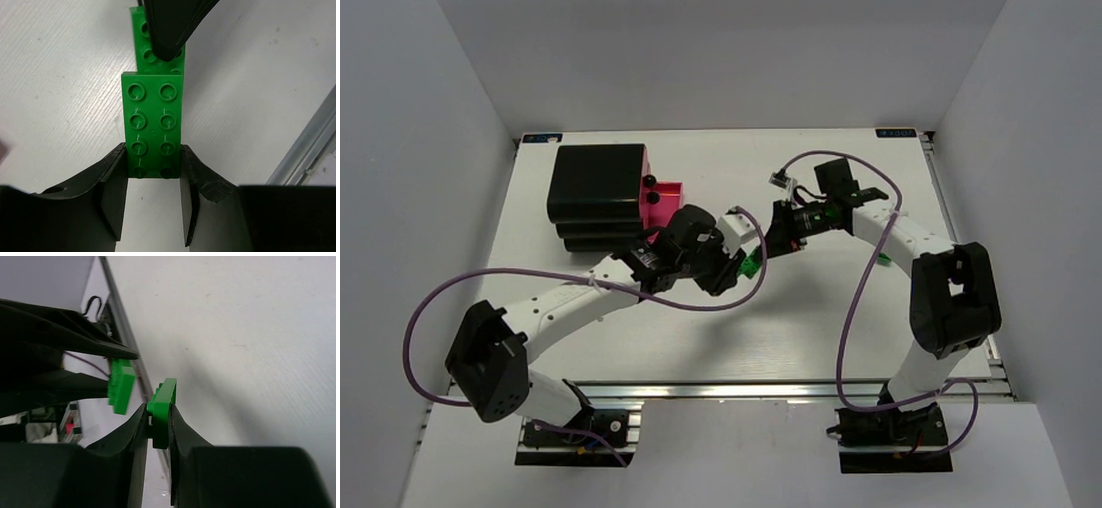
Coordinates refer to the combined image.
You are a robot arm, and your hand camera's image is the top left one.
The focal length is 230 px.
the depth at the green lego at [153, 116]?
12.2 cm
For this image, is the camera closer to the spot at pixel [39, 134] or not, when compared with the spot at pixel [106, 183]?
no
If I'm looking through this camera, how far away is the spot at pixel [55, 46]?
27.1 cm
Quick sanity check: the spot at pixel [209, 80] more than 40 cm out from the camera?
no
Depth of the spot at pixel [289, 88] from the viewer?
29.7 cm
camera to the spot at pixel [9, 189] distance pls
3.9 cm
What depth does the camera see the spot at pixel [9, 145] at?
27.3 cm
